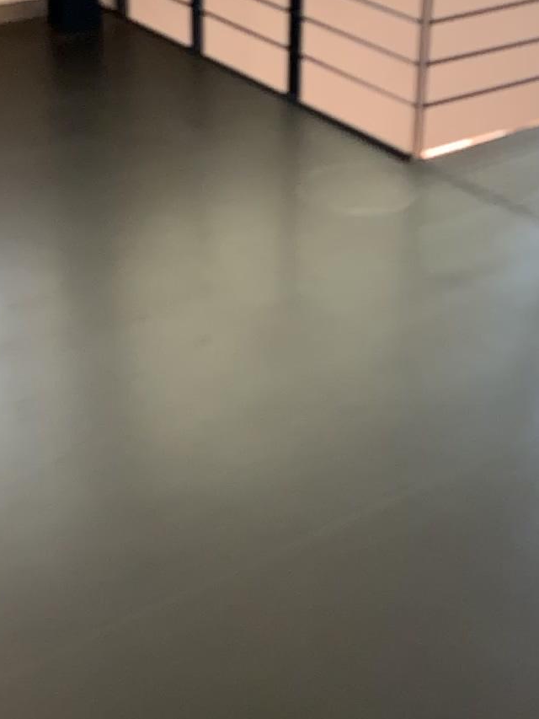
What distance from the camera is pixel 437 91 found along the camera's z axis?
13.1 ft

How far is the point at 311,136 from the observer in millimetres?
4128

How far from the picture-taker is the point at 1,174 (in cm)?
383

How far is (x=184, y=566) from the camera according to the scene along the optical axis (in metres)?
2.38

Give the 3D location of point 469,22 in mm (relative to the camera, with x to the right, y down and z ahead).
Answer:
(618, -1035, 3989)

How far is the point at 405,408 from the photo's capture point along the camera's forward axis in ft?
9.22

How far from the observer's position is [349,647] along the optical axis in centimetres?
220

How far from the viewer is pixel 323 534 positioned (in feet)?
8.06

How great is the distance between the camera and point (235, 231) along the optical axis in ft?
11.5

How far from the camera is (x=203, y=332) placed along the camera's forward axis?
10.1 feet
